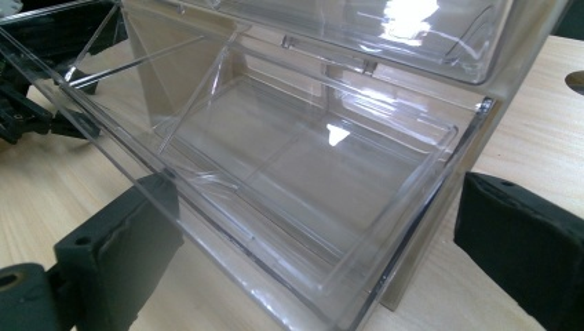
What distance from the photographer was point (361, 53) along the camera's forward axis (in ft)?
0.373

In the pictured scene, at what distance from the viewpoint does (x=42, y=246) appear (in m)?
0.228

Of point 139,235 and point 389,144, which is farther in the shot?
point 389,144

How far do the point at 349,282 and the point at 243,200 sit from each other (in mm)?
100

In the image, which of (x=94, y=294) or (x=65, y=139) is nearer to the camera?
(x=94, y=294)

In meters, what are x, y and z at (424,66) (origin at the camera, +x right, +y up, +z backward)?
(0.046, 0.034, -0.102)

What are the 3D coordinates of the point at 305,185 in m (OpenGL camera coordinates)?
(0.011, -0.016, -0.239)

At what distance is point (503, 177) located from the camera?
0.225 meters

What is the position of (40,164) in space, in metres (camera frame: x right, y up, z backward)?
(-0.247, 0.000, -0.293)

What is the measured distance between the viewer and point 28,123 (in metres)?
0.255

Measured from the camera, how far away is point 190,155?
0.275m

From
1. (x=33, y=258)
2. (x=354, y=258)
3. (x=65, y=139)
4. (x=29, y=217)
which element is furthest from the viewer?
(x=65, y=139)

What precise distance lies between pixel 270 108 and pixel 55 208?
0.686 feet

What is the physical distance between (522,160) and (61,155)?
1.372 feet

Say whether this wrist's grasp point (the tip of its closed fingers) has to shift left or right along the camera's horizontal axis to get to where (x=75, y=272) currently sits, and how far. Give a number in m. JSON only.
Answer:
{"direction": "left", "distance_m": 0.052}

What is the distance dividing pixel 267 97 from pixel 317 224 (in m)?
0.157

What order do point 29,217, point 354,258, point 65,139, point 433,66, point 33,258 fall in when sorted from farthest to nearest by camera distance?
point 65,139 → point 29,217 → point 33,258 → point 354,258 → point 433,66

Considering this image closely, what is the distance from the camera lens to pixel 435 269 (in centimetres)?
18.5

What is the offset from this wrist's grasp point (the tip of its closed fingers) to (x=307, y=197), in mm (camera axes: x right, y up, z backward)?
(4, -19, -118)

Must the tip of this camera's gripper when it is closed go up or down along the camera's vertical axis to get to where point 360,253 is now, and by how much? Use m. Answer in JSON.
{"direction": "down", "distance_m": 0.052}

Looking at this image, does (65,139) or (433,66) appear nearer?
(433,66)

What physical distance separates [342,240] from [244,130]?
0.469 feet

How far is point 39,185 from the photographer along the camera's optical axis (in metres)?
0.274

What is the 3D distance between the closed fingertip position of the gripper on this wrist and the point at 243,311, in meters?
0.113

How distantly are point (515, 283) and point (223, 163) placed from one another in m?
0.224

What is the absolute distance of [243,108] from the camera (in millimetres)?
310

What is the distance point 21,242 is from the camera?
23.3 cm
